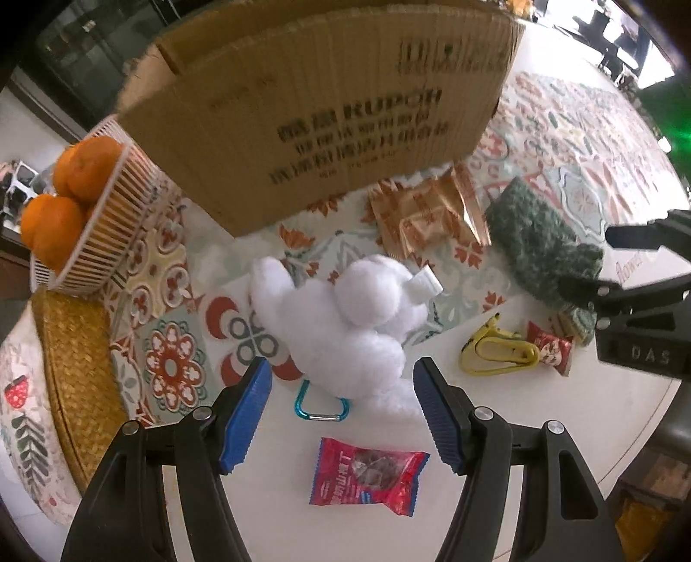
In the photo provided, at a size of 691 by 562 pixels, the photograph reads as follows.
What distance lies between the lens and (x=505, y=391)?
0.567 feet

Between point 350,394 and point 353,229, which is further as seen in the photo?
point 353,229

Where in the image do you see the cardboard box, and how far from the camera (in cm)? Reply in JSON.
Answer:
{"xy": [328, 108], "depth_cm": 11.6}

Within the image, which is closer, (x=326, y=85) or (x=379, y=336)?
(x=326, y=85)

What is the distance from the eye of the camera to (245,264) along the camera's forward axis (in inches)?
8.28

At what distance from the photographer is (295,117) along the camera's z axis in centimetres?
11.5

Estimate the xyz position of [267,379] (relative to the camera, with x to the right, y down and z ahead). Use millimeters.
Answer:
(-32, 37, 106)

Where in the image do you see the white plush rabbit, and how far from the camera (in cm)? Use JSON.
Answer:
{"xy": [350, 320], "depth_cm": 14.1}

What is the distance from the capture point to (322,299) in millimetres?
147

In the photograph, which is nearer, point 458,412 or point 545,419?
point 458,412

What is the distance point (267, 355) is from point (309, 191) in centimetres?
12.8

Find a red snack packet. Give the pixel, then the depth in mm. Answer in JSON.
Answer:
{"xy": [367, 480], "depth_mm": 150}

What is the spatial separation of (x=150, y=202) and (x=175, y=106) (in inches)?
8.76

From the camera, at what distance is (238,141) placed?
11.5 centimetres

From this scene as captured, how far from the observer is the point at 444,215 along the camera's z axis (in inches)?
6.62

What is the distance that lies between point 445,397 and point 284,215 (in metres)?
0.179

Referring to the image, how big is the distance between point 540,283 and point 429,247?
101 millimetres

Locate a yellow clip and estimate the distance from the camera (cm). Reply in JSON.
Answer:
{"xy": [497, 350], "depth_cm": 16.5}

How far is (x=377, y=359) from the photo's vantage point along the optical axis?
0.141 meters

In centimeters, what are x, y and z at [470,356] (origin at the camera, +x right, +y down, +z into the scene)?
(9.5, 4.7, 17.7)

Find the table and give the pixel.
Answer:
[561,410]

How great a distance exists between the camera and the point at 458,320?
0.614 feet
